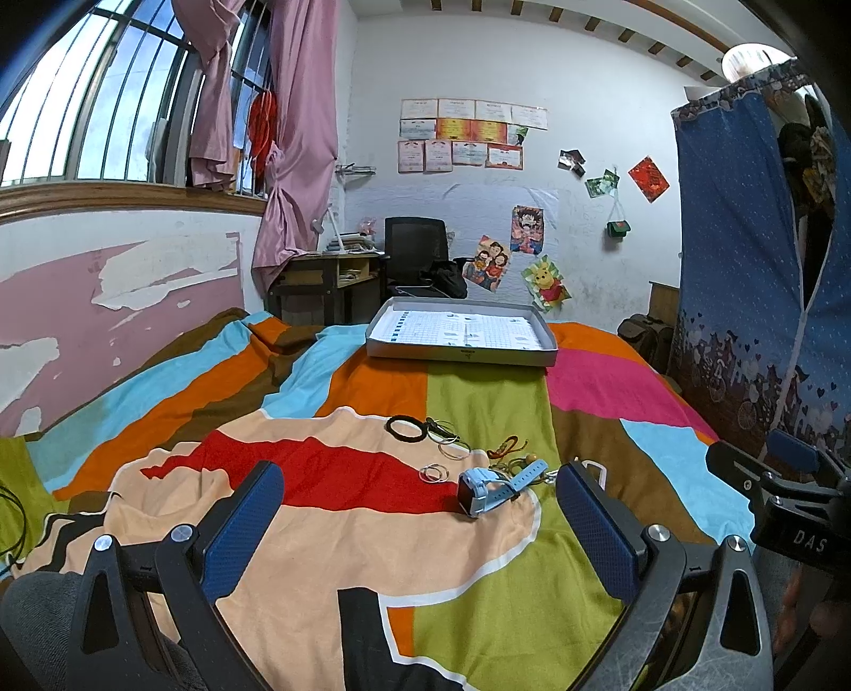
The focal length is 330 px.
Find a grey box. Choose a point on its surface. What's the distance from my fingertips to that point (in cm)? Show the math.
Where the fingertips would meet: pixel (420, 455), depth ≈ 13.1 cm
Grey box: pixel (379, 348), depth ≈ 56.7 cm
Ahead = object depth − fingertip depth = 56.7 − 13.1 = 43.6 cm
Right of the fingertips ≈ -7.1 cm
Down from the fingertips ≈ -7.2 cm
Distance = √(ahead² + right² + down²) = √(43.6² + (-7.1)² + (-7.2)²) = 44.8 cm
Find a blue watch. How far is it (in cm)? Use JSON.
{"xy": [477, 497], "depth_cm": 30.8}
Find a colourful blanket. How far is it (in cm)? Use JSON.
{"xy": [367, 584], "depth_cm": 23.0}
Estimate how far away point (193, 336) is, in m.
0.88
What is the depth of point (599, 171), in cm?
193.6
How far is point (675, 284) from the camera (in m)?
2.11
